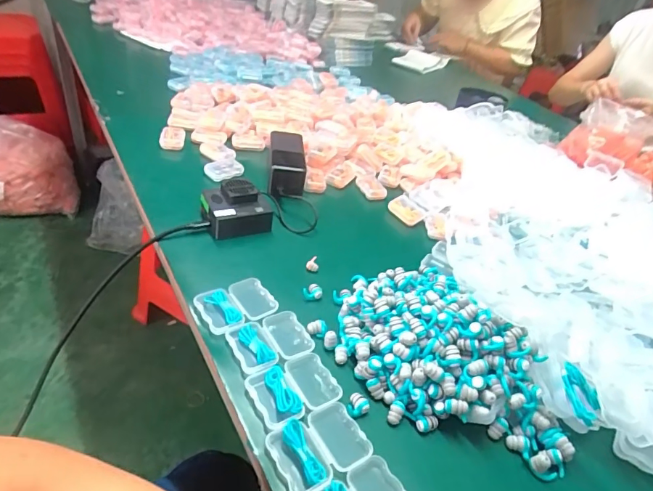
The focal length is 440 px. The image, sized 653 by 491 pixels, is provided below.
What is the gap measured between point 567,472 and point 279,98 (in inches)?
29.51

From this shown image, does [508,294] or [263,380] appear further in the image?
[508,294]

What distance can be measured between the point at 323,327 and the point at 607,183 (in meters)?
0.57

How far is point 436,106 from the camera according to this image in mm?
882

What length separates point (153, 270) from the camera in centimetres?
128.6

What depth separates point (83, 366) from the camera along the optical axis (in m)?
1.19

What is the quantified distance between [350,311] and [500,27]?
1340mm

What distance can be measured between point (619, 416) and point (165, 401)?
107.8 centimetres

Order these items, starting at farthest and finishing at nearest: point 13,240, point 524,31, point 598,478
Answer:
point 13,240
point 524,31
point 598,478

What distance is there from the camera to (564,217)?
70.0 centimetres

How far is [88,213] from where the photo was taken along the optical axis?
5.445ft

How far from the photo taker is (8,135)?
63.02 inches

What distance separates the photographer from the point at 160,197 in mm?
608

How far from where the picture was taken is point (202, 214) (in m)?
0.57

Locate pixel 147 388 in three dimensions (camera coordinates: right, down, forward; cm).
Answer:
(-48.5, 38.9, 118.0)

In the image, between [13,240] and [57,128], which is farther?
[57,128]

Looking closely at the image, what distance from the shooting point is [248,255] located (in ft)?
1.75

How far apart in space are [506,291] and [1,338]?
1352mm

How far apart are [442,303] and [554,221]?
372mm

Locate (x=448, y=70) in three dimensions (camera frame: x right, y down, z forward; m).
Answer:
(0.390, -0.560, 1.390)

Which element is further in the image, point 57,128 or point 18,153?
point 57,128

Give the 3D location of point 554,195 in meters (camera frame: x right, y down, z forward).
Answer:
(0.382, -0.084, 0.728)

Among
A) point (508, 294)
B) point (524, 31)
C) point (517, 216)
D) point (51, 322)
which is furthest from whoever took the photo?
point (524, 31)
